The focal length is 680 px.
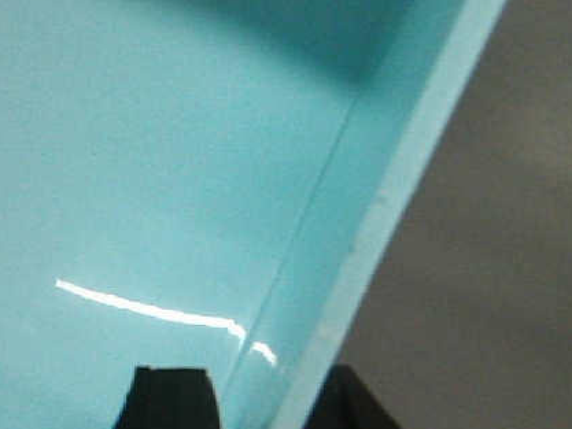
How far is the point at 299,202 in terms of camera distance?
0.650 ft

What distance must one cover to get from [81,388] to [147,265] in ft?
0.136

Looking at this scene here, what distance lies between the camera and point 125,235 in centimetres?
19.5

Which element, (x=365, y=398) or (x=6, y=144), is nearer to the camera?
(x=365, y=398)

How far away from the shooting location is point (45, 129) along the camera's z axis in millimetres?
188

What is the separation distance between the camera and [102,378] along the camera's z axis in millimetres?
197

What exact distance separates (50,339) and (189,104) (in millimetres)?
80

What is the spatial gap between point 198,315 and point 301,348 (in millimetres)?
110

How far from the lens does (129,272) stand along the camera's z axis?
195 millimetres

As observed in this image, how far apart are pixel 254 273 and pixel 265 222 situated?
0.016 meters

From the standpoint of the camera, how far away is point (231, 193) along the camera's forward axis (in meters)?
0.197

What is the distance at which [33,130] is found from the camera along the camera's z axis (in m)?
0.188

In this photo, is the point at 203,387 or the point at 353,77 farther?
the point at 353,77

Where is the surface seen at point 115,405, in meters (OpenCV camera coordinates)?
(-0.051, 0.057, 0.198)

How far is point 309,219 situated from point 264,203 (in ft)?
0.058

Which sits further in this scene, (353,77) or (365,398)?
(353,77)

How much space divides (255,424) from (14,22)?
140 mm

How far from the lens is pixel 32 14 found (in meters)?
0.186

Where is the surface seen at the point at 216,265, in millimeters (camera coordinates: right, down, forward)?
(-21, 15, 200)

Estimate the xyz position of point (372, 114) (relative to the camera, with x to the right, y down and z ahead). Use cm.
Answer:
(2.0, -2.3, 15.9)

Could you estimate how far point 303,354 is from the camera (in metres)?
0.092
